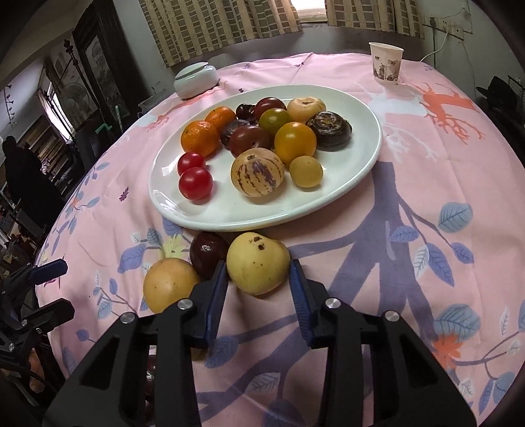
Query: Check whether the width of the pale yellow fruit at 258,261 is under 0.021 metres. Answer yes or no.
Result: no
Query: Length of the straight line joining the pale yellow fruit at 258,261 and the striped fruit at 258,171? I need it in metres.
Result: 0.066 metres
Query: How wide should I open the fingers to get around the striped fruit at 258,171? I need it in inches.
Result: 1.6 inches
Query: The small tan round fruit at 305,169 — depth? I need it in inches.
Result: 5.9 inches
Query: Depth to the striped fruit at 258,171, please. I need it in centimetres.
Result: 14.3 centimetres
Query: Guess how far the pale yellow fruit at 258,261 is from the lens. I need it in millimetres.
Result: 108 millimetres
